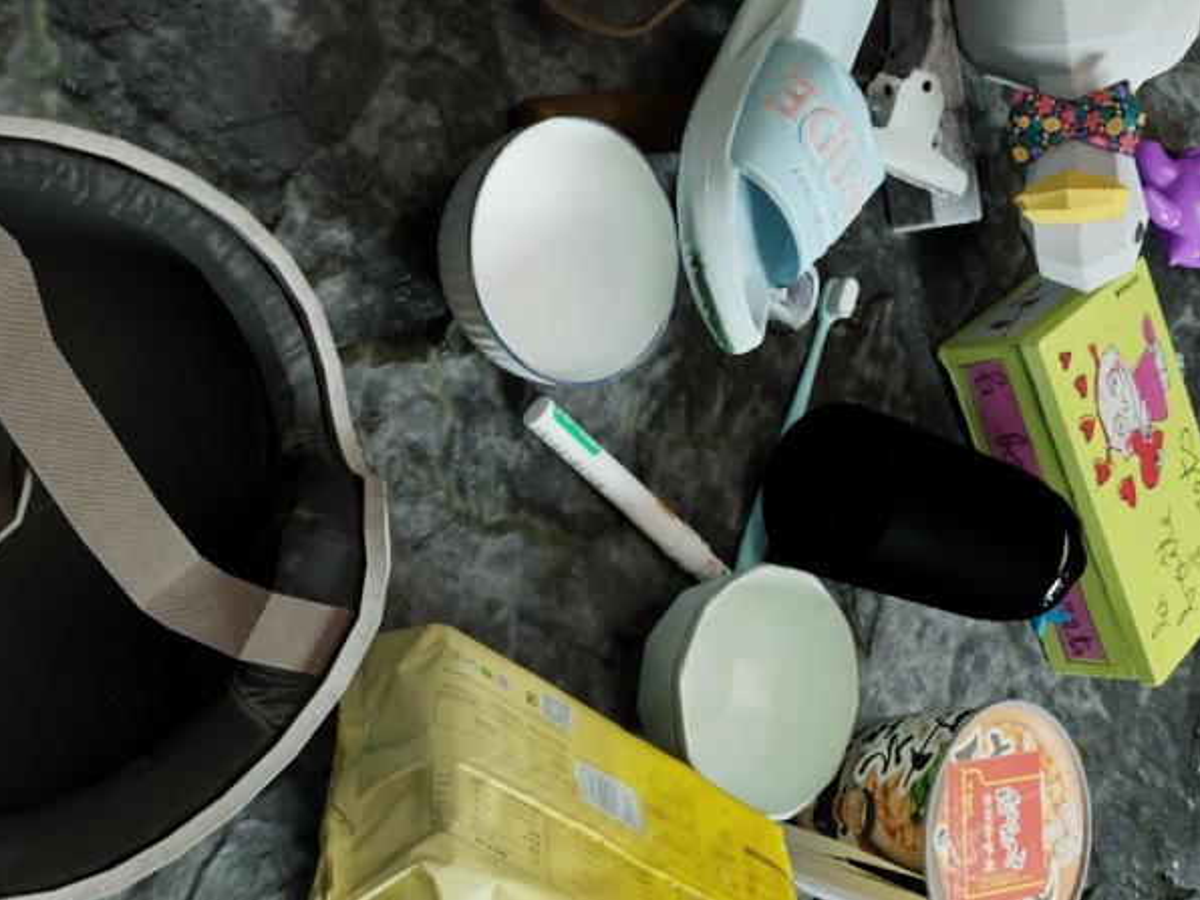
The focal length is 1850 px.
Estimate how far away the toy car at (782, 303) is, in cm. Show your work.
Opposite edges: (686, 281), (819, 298)
Actual span parallel to the image plane ≈ 6.8 cm
Span in pixels = √((819 − 686)² + (298 − 281)²) = 134 px
Distance = focal length × actual span / span in pixels = 1850 × 6.8 / 134 = 93.9 cm
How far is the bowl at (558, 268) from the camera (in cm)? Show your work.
Opposite edges: (561, 117), (561, 387)
Actual span parallel to the image plane ≈ 12.0 cm
Span in pixels = 387 − 117 = 270 px
Distance = focal length × actual span / span in pixels = 1850 × 12.0 / 270 = 82.2 cm
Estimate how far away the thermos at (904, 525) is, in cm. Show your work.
Opposite edges: (764, 468), (1084, 568)
Actual span parallel to the image plane ≈ 17.5 cm
Span in pixels = √((1084 − 764)² + (568 − 468)²) = 335 px
Distance = focal length × actual span / span in pixels = 1850 × 17.5 / 335 = 96.6 cm
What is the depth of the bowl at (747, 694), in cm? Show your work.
Opposite edges: (773, 564), (775, 820)
Actual span parallel to the image plane ≈ 12.1 cm
Span in pixels = √((775 − 773)² + (820 − 564)²) = 256 px
Distance = focal length × actual span / span in pixels = 1850 × 12.1 / 256 = 87.4 cm
